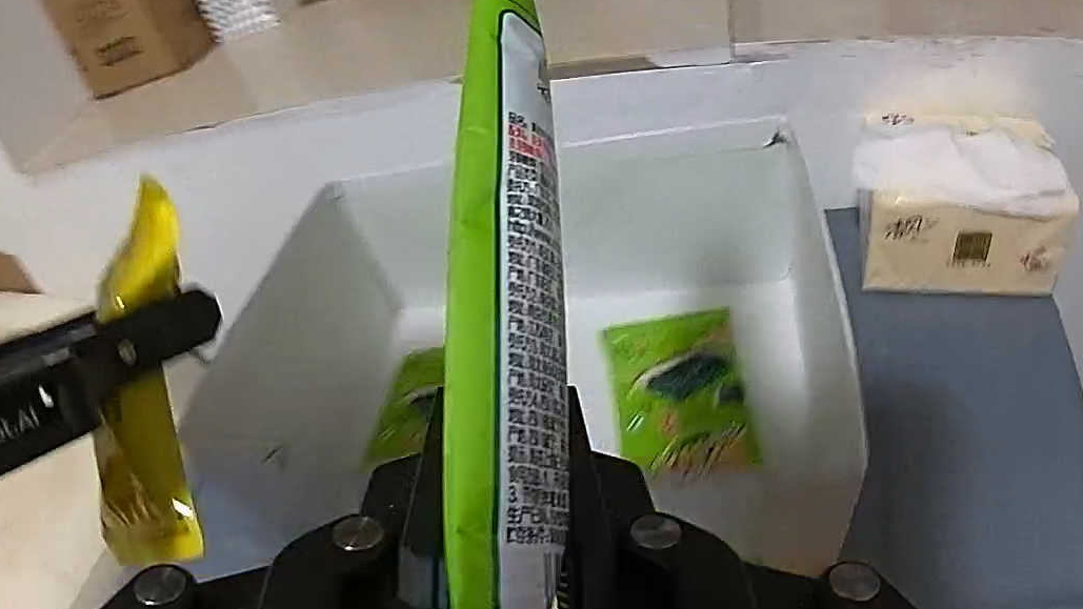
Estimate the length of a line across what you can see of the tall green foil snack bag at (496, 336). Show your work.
Physical size ~ 1.6 cm
Edge pixels: (445, 336), (564, 336)
Apparent size = 564 - 445 = 119 px
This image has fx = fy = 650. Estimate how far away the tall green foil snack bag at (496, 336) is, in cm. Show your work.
Depth = focal length * physical size / apparent size = 650 * 1.6 / 119 = 8.7 cm
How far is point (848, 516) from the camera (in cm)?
18.5
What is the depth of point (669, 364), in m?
0.348
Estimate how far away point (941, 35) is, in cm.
31.7
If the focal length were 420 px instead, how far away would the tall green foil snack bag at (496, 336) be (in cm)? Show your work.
Depth = focal length * physical size / apparent size = 420 * 1.6 / 119 = 5.6 cm
